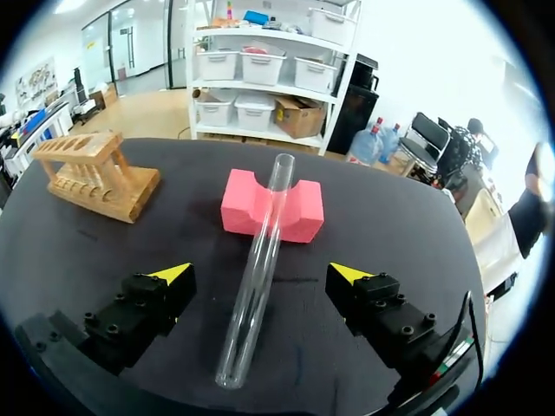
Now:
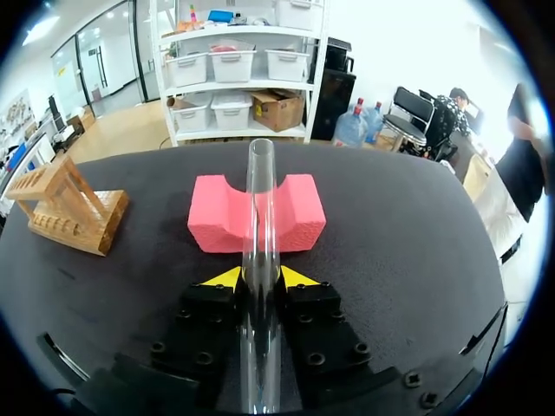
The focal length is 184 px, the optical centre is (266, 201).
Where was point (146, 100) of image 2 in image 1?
[170, 87]
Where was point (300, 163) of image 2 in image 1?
[313, 172]
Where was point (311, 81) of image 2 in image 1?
[335, 95]
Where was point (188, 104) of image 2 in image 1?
[213, 98]
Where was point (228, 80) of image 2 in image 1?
[255, 81]
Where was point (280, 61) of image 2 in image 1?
[308, 70]
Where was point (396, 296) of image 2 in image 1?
hidden
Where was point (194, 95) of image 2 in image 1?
[220, 91]
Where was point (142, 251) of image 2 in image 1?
[170, 224]
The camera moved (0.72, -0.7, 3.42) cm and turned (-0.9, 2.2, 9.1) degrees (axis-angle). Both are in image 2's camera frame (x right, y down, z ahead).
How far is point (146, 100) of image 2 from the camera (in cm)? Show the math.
Match in image 1: (170, 87)
Lens distortion: too large to triangulate
Depth by eye ≈ 242.3 cm
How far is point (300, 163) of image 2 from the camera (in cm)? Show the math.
Match in image 1: (313, 172)
Lens distortion: small
Without the rotation = (313, 172) rotated by (0.9, -2.2, -9.1) degrees = (300, 163)
Disparity in x = 300 - 300 = 0 px, too small to triangulate
Depth by eye ≈ 19.8 cm
